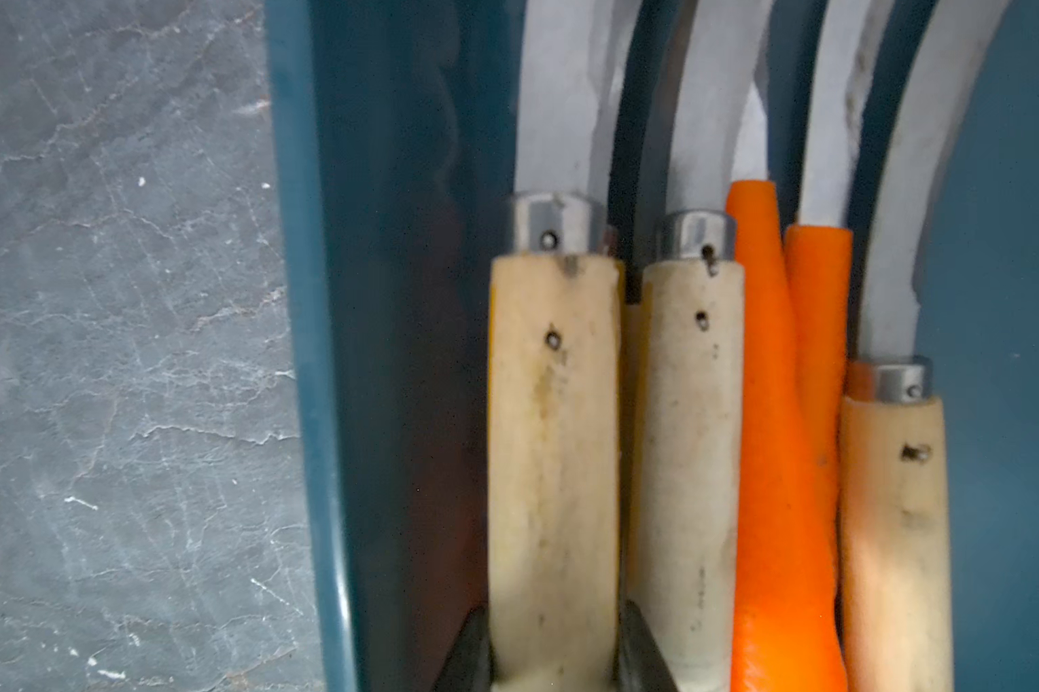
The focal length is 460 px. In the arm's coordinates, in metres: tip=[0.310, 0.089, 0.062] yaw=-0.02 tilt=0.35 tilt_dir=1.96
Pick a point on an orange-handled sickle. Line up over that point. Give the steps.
Orange-handled sickle: at (788, 669)
Going straight down, the gripper lands at: (555, 630)
Gap right in the image ≈ 0.050 m
Gap up in the image ≈ -0.013 m
Image right, in the arm's axes = (cos(yaw), sin(yaw)) = (cos(-0.02), sin(-0.02)) = (1.000, -0.020)
Image up, in the arm's axes = (-sin(yaw), cos(yaw)) = (0.020, 1.000)
Move = gap right × image right + gap up × image up = 0.050 × (1.000, -0.020) + (-0.013) × (0.020, 1.000) = (0.050, -0.014) m
Target = tip + move = (0.310, 0.089) + (0.050, -0.014) = (0.360, 0.075) m
Distance to move = √(0.050² + (-0.014)²) = 0.052 m
Lined up to begin with (within 0.02 m)? 0.052 ≥ 0.02, so no
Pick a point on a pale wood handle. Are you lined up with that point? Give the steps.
Pale wood handle: at (552, 346)
Going straight down, the gripper lands at: (555, 630)
Gap right in the image ≈ 0.002 m
Gap up in the image ≈ 0.057 m
Image right, in the arm's axes = (cos(yaw), sin(yaw)) = (cos(-0.02), sin(-0.02)) = (1.000, -0.020)
Image up, in the arm's axes = (-sin(yaw), cos(yaw)) = (0.020, 1.000)
Move = gap right × image right + gap up × image up = 0.002 × (1.000, -0.020) + 0.057 × (0.020, 1.000) = (0.003, 0.057) m
Target = tip + move = (0.310, 0.089) + (0.003, 0.057) = (0.313, 0.146) m
Distance to move = √(0.003² + 0.057²) = 0.057 m
Lined up (within 0.02 m)? 0.057 ≥ 0.02, so no
